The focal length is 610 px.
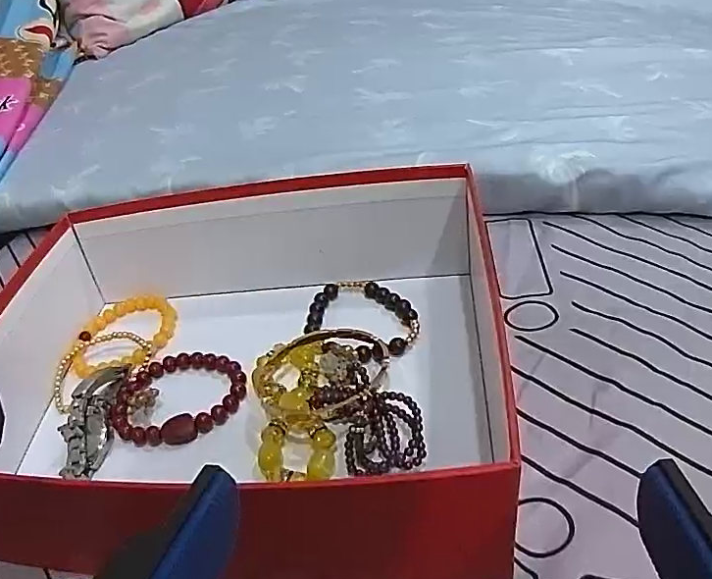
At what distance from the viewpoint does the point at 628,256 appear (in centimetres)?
31.9

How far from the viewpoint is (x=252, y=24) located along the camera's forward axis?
799 millimetres

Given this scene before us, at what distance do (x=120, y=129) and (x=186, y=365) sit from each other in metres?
0.314

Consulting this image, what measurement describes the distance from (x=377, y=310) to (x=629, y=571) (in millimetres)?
179

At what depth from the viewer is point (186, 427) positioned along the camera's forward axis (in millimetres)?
259

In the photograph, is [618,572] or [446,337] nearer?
[618,572]

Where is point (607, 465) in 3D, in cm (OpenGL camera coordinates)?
(9.6, -6.8, -21.4)

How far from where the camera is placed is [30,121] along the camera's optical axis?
56.6 cm

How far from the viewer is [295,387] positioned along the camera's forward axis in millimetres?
272

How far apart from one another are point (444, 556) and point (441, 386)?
10.0 cm

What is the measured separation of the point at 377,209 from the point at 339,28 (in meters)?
0.483

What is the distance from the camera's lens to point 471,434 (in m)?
0.240

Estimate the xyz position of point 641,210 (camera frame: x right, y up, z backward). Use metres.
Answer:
(0.175, 0.051, -0.345)

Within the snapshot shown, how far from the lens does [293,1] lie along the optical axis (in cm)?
90.0

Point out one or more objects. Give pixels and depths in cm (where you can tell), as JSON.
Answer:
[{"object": "folded light blue quilt", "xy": [534, 79], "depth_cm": 48.3}, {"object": "red box", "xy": [259, 526], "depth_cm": 16.7}, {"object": "dark red bead bracelet", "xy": [185, 403]}, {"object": "silver watch", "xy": [89, 433], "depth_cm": 26.0}]

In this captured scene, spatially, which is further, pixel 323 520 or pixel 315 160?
pixel 315 160

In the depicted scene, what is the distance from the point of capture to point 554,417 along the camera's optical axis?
0.239 metres

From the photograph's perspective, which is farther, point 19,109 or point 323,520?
point 19,109
